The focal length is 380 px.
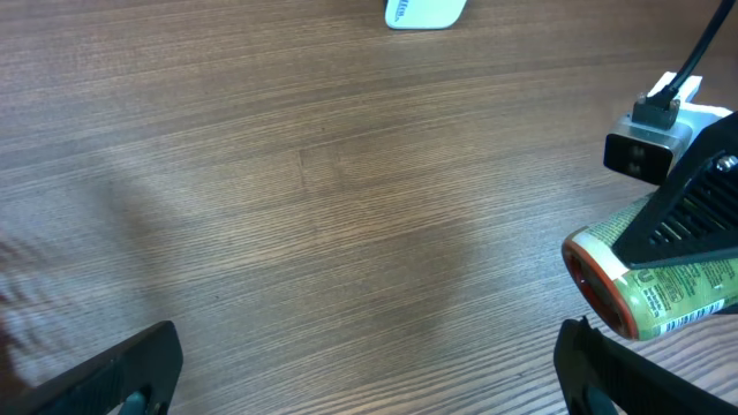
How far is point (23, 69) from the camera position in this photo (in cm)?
33.1

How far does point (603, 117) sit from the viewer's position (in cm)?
45.1

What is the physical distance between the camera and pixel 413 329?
34.3cm

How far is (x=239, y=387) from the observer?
304mm

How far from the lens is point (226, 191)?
1.115 feet

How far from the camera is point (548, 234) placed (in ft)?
1.298

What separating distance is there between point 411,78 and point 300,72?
0.119 metres

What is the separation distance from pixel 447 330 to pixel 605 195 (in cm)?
24.6

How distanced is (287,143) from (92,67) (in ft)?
0.628

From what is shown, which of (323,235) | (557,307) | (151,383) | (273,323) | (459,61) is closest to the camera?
(151,383)

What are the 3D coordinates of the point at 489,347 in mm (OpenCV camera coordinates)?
(114, 131, 354)

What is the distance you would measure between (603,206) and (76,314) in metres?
0.519

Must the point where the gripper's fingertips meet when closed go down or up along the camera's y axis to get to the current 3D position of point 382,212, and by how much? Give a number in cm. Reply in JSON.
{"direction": "up", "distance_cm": 3.0}

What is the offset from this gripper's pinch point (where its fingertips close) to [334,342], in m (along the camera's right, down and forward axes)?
(-0.030, 0.083, 0.232)

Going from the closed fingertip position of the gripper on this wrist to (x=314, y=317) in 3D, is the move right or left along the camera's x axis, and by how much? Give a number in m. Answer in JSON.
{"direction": "left", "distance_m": 0.048}

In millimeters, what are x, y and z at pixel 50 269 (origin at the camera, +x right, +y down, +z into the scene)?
(-257, 48, 298)

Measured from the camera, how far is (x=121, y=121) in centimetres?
33.7

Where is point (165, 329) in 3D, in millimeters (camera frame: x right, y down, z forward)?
(-49, 29, 89)

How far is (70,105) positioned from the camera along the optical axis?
13.06 inches

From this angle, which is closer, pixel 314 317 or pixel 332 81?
pixel 314 317

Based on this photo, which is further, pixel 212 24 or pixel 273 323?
pixel 212 24

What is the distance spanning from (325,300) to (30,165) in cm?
27.6

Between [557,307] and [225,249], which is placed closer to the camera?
[225,249]

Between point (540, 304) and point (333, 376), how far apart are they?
21.5 centimetres

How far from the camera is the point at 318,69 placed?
1.276 feet

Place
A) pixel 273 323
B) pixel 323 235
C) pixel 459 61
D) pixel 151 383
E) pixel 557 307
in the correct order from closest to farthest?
pixel 151 383, pixel 273 323, pixel 323 235, pixel 557 307, pixel 459 61

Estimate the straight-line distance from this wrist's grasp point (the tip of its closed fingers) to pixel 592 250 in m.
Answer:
0.156
